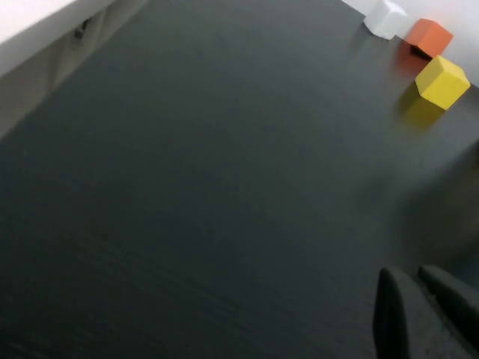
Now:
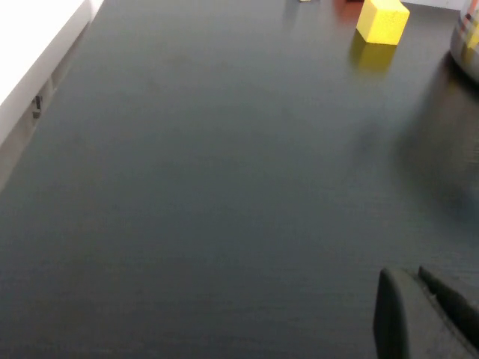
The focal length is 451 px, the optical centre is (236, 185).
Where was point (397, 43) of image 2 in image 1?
[446, 108]
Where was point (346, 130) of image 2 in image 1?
[382, 165]
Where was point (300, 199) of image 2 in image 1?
[326, 208]
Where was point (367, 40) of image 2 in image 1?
[421, 94]
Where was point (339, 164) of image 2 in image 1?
[368, 192]
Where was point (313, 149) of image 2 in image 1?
[348, 168]
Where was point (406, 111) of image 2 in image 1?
[438, 171]
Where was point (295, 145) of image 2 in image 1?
[333, 158]
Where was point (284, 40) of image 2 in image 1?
[347, 63]
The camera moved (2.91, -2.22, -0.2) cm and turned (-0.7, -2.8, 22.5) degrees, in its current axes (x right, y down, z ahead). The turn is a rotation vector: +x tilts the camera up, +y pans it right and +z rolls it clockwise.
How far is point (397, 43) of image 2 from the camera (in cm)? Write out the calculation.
Match in image 1: (446, 108)
Lens distortion: small
Corrected for the turn = (446, 108) rotated by (0.7, 2.8, -22.5) degrees = (425, 20)
Shift in x = 425 - 397 = 28 px
Pixels from centre = 425 - 236 = 189 px
Depth = (focal length · move right - pixels from centre · move ahead) / shift = (451 · 2.91 - 189 · (-0.2)) / 28 = (1312.41 - (-37.8)) / 28 = 1350.21 / 28 = 48.2 cm
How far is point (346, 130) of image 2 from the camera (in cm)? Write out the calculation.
Match in image 1: (382, 165)
Lens distortion: small
Corrected for the turn = (382, 165) rotated by (0.7, 2.8, -22.5) degrees = (386, 100)
Shift in x = 386 - 346 = 40 px
Pixels from centre = 386 - 236 = 150 px
Depth = (focal length · move right - pixels from centre · move ahead) / shift = (451 · 2.91 - 150 · (-0.2)) / 40 = (1312.41 - (-30)) / 40 = 1342.41 / 40 = 33.6 cm
